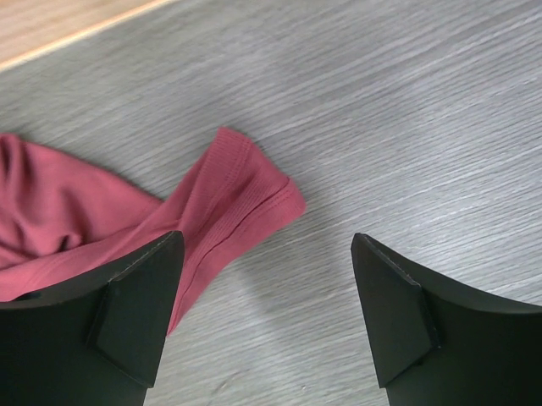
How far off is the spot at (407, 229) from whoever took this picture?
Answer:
19.4 cm
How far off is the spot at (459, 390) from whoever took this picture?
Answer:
6.9 cm
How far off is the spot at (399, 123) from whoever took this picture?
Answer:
19.0 cm
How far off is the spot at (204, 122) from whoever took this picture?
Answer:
20.1 cm
